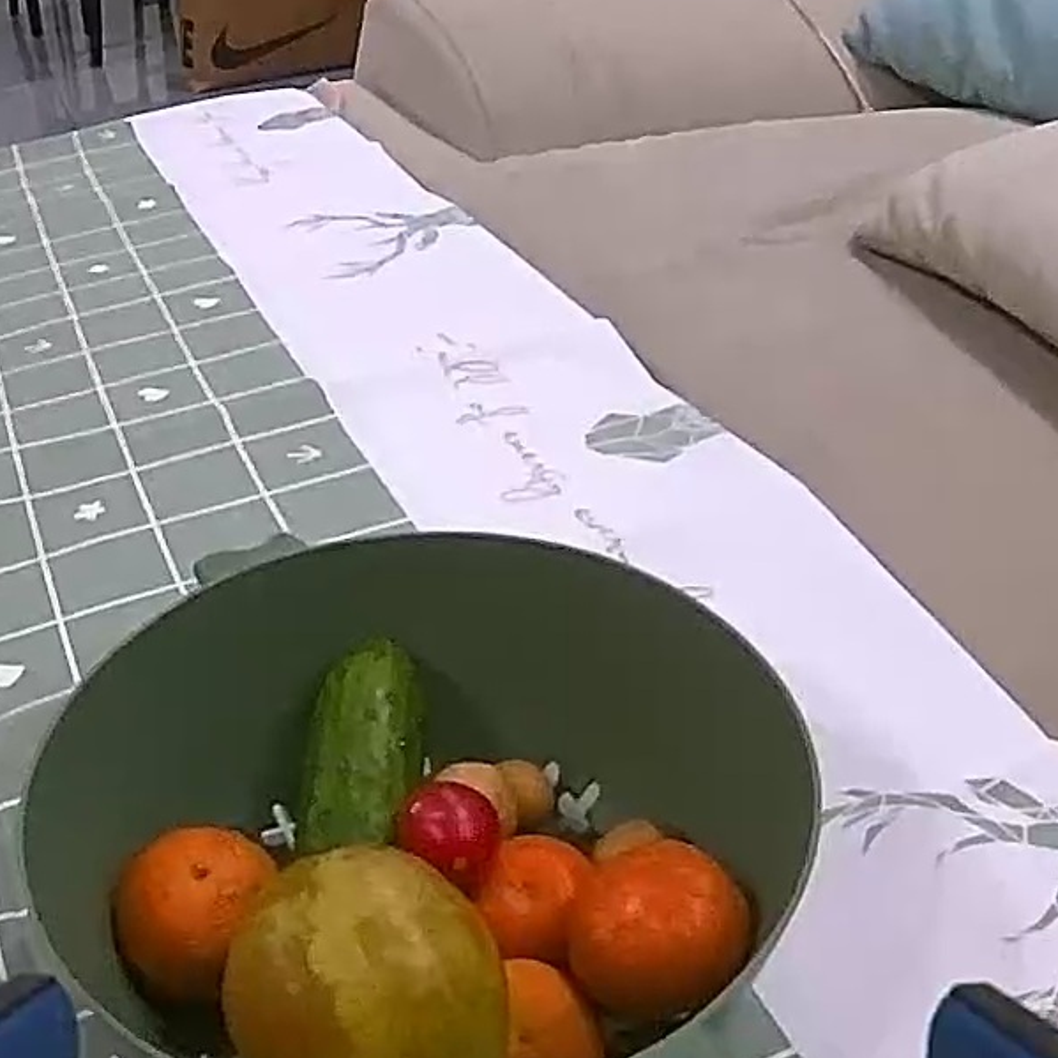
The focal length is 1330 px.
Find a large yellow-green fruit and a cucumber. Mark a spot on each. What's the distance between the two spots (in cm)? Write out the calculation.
Large yellow-green fruit: pixel (362, 981), depth ~ 26.3 cm
Cucumber: pixel (362, 739), depth ~ 36.8 cm
Offset across the image ~ 4.6 cm
Depth offset = 36.8 - 26.3 = 10.5 cm
Distance = sqrt(offset across the image**2 + depth offset**2) = sqrt(4.6**2 + 10.5**2) = 11.5 cm
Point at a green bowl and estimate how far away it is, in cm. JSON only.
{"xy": [703, 705], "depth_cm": 36.3}
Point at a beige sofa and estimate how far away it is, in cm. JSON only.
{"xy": [763, 237], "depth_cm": 74.9}
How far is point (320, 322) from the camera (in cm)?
68.6
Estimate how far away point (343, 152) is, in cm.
90.7
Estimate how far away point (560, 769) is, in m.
0.411
